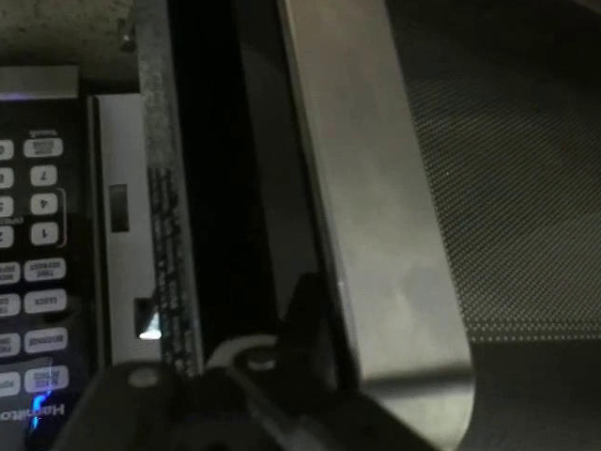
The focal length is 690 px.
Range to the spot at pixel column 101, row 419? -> It's roughly 103 mm from the lens.
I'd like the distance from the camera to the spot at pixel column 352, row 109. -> 159 mm or so.
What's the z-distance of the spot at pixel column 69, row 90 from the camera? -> I'd estimate 361 mm.
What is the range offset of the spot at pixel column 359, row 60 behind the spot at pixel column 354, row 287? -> 26 mm more distance.
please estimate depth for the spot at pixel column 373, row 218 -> Looks like 149 mm.
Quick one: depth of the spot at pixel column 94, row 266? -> 322 mm from the camera.
